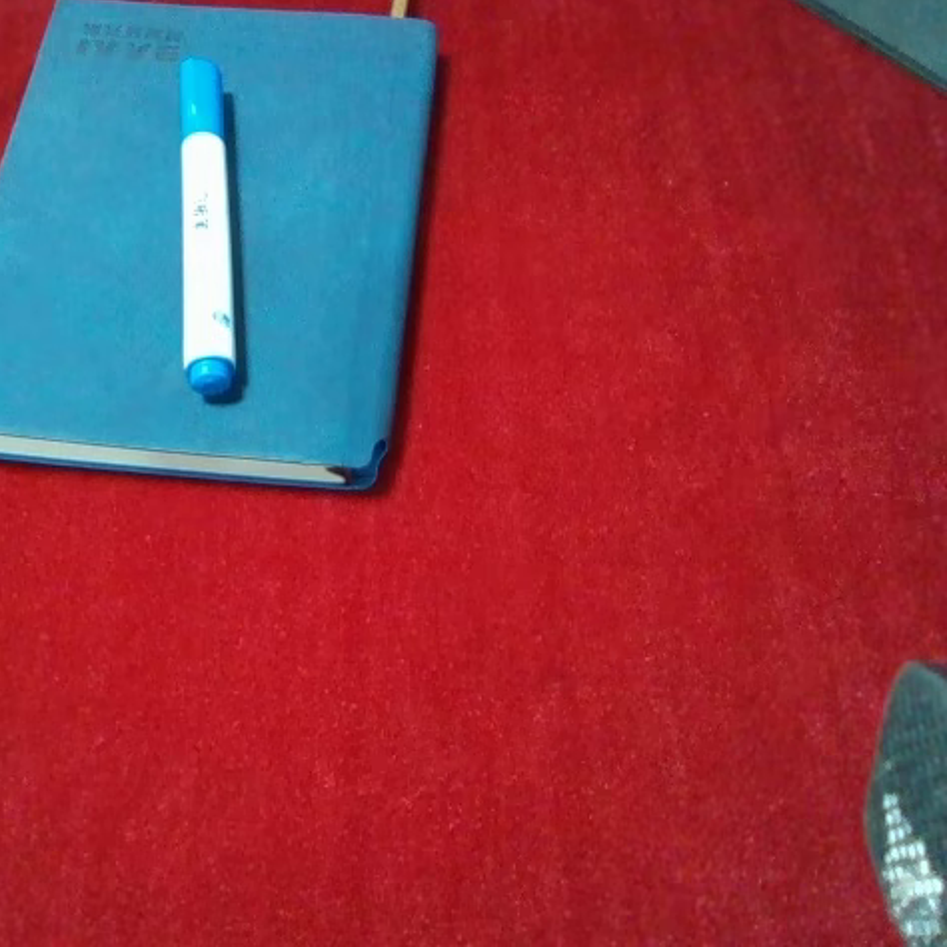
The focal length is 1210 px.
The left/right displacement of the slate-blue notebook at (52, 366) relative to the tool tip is 8.8 cm to the left.
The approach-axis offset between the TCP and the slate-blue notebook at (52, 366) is 27.2 cm.
